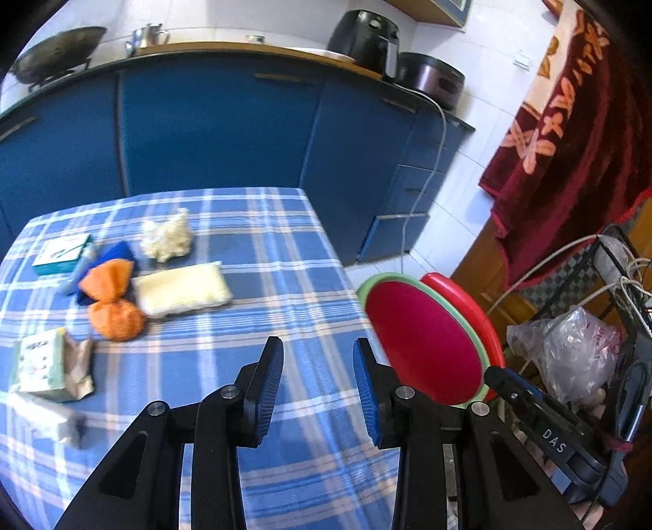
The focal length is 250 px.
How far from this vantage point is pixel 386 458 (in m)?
0.156

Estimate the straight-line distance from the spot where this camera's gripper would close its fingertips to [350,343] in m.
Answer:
0.103

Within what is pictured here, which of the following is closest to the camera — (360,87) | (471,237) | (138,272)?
(138,272)

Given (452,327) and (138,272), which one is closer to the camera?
(138,272)

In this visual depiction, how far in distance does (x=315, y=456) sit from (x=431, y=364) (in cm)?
37.2

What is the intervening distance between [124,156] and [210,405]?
56.9 cm

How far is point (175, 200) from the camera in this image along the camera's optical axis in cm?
31.9

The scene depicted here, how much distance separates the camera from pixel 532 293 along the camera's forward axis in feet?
2.460

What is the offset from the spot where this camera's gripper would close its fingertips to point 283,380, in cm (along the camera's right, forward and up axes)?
(-2.9, 5.8, -4.7)

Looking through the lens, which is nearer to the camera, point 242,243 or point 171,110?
point 242,243

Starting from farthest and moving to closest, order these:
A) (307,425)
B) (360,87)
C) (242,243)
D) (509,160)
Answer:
(509,160) → (360,87) → (242,243) → (307,425)

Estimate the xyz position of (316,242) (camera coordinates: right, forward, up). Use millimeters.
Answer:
(-6, 317, 45)

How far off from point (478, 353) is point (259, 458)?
370 mm

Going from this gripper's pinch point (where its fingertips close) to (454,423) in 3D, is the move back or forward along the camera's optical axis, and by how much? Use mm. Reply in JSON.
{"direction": "back", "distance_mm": 65}

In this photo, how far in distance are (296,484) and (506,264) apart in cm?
99.3

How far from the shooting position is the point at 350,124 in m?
0.613

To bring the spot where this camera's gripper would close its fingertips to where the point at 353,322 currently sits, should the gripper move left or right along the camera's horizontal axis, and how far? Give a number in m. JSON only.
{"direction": "right", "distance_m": 0.033}

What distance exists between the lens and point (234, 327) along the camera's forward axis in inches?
8.27

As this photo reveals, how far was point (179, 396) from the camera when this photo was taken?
6.10 inches

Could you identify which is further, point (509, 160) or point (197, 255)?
point (509, 160)

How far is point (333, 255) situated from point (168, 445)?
10.79 inches

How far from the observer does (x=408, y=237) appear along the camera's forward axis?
1236mm

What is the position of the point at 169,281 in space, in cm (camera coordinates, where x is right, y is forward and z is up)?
(-13.7, 19.9, -0.3)

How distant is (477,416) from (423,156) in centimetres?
102.1

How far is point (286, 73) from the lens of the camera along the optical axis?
42.2cm

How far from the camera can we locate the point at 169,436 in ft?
0.187

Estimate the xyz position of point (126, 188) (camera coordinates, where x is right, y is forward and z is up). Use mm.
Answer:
(-440, 417, 204)
